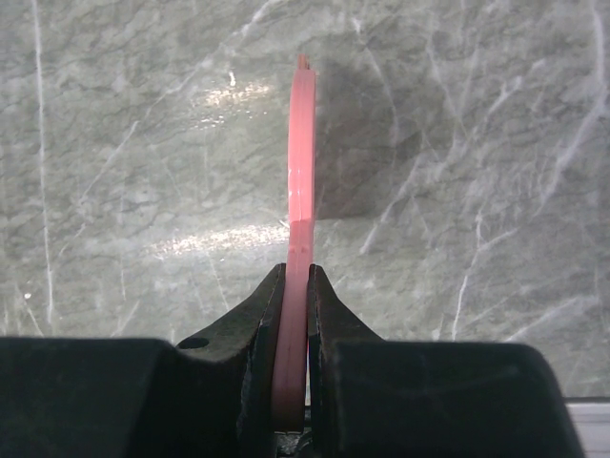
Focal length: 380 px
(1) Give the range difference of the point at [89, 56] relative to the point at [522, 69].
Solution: 46 millimetres.
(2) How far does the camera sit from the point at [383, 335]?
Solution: 300 millimetres.
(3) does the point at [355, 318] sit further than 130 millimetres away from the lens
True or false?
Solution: False.
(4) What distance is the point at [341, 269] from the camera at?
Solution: 289 millimetres.
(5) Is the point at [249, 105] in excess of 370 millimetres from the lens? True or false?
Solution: False.
